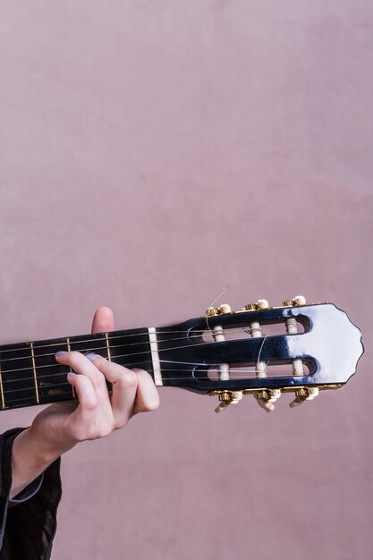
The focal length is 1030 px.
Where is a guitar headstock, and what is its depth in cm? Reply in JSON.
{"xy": [262, 352], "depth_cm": 89.6}
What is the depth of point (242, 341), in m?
0.90
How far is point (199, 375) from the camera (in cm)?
91.6
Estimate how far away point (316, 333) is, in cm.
88.9
